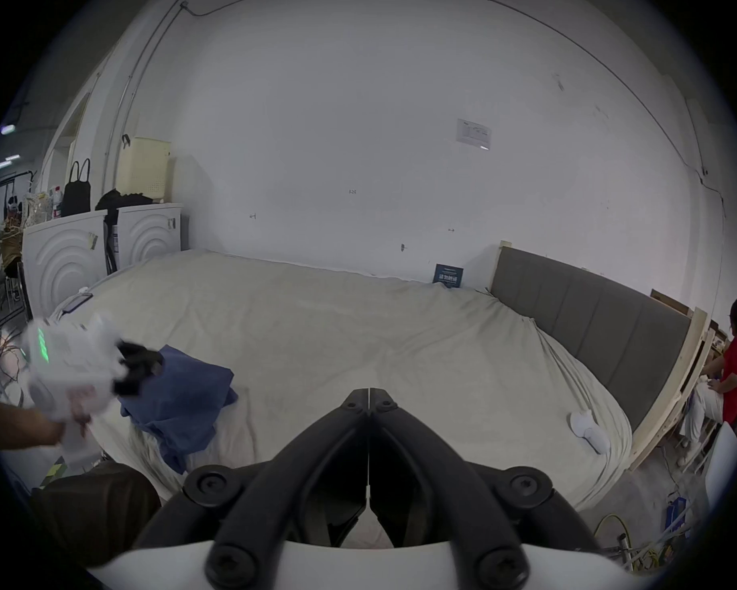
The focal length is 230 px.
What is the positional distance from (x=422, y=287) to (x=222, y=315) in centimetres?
93.0

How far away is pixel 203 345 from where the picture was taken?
0.44 m

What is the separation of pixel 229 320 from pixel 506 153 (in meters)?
1.67

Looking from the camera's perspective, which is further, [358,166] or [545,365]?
[358,166]

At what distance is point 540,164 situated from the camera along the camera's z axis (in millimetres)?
1067

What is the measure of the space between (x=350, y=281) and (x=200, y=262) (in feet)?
2.76

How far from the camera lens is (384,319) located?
2.355ft

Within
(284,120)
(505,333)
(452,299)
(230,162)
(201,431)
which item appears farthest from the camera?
(230,162)

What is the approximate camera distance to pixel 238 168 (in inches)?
48.10

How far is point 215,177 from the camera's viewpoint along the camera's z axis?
1.24m

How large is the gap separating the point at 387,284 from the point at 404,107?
3.530 ft

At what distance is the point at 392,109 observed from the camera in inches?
41.92

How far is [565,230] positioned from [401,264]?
4.097 feet

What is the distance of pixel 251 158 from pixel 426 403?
162.5 centimetres

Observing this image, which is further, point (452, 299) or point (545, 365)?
point (452, 299)

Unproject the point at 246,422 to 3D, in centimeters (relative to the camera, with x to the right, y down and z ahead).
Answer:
(-19.3, 20.0, 29.0)

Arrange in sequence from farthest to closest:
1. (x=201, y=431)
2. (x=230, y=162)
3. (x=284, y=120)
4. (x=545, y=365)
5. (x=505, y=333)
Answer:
(x=230, y=162) → (x=284, y=120) → (x=505, y=333) → (x=545, y=365) → (x=201, y=431)

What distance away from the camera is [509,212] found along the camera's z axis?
47.27 inches

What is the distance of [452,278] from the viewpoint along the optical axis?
1.36 meters

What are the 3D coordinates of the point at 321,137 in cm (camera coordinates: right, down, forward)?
(-28.5, -94.5, 114.6)

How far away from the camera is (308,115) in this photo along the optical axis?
109.8 cm

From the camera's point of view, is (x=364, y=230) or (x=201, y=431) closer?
(x=201, y=431)

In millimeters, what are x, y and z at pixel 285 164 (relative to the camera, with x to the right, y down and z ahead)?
(-517, -811, 1207)
